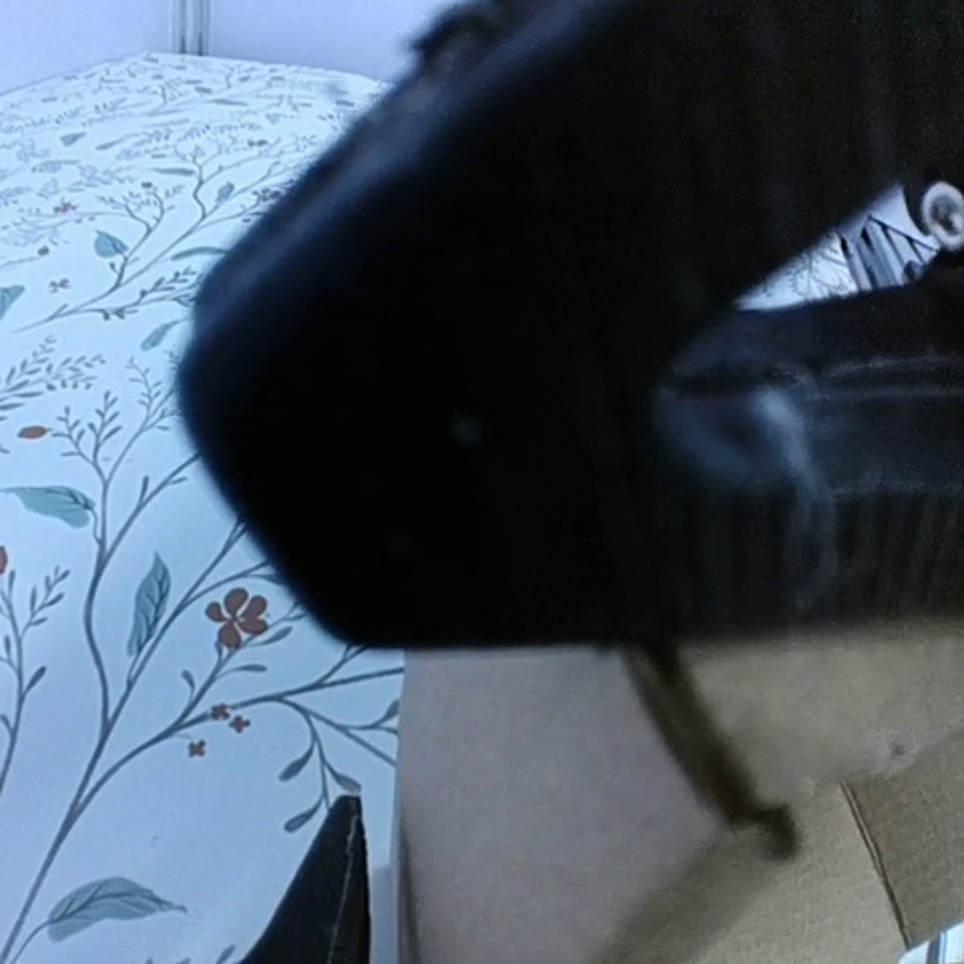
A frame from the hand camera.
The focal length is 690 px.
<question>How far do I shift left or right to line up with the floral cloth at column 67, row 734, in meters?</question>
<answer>Around 0.073 m left.</answer>
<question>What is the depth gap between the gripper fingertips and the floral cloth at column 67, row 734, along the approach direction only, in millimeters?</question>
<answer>Estimated 29 mm.</answer>
